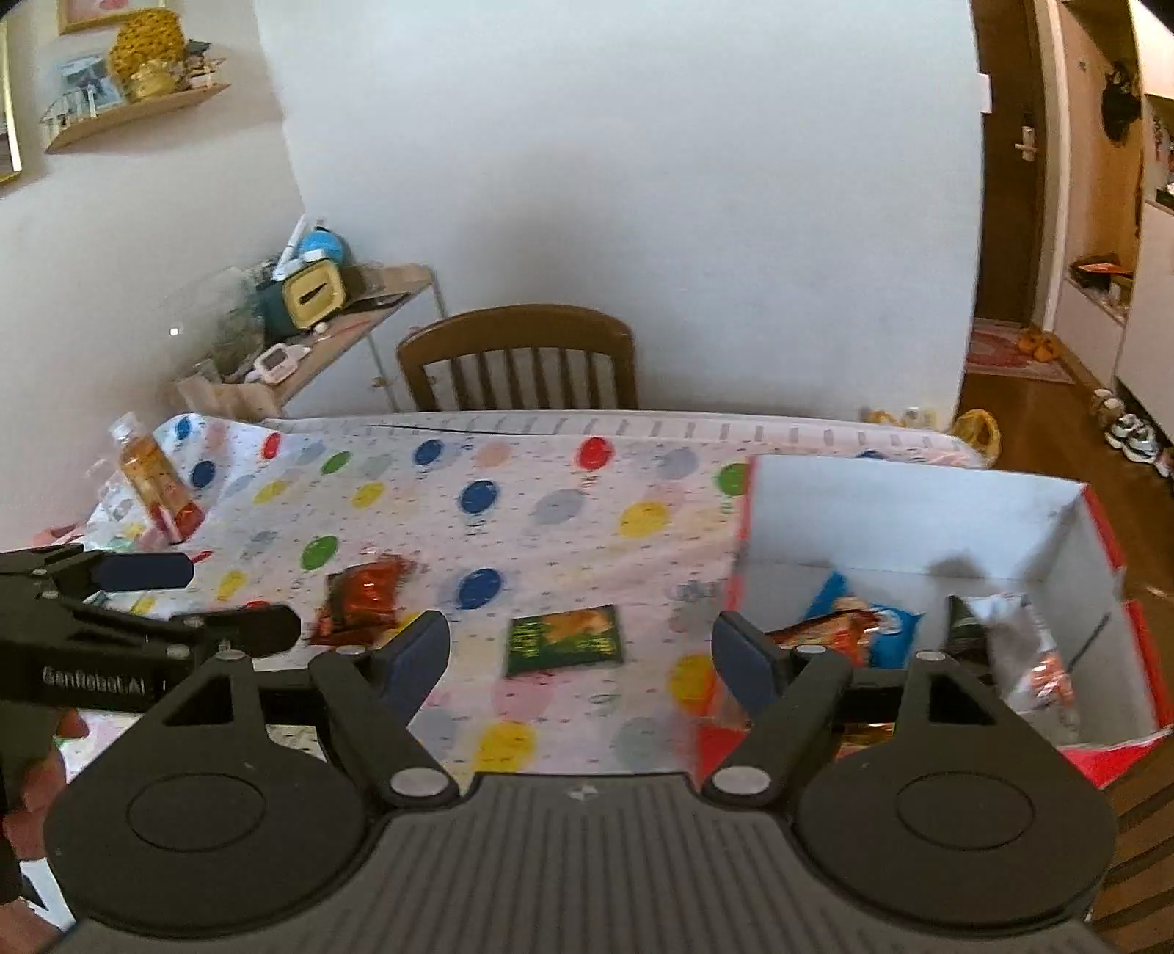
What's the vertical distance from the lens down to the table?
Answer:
13in
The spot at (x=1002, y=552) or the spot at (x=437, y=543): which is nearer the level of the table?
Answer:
the spot at (x=437, y=543)
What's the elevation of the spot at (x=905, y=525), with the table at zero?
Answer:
2in
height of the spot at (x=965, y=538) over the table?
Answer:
2in
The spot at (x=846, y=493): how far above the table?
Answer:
3in
